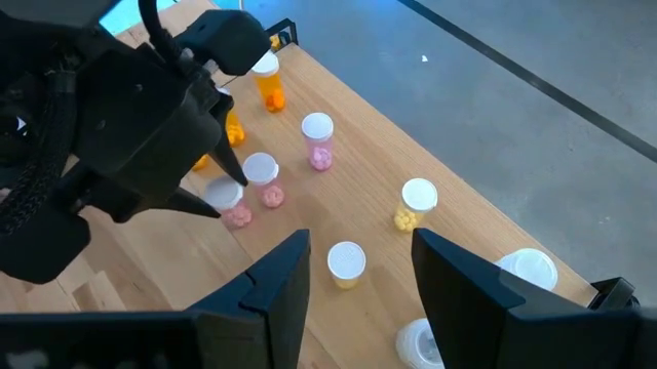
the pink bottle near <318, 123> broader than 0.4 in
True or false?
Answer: true
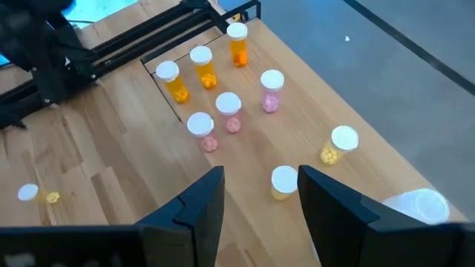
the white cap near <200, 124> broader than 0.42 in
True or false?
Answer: true
